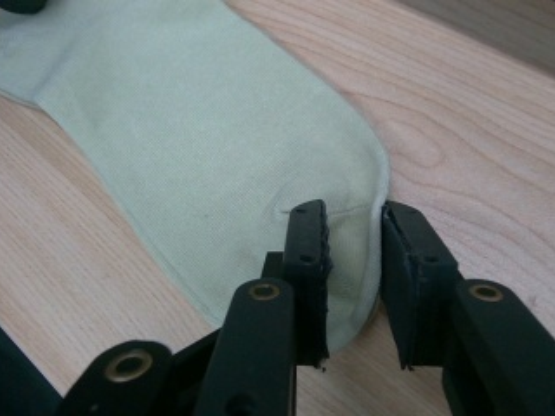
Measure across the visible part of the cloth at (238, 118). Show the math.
True size ≈ 8.0 cm
Endpoints: (129, 219), (299, 63)
Apparent size = √((299 − 129)² + (219 − 63)²) = 231 px
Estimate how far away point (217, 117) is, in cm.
12.6
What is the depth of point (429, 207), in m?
0.116
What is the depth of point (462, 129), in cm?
12.1
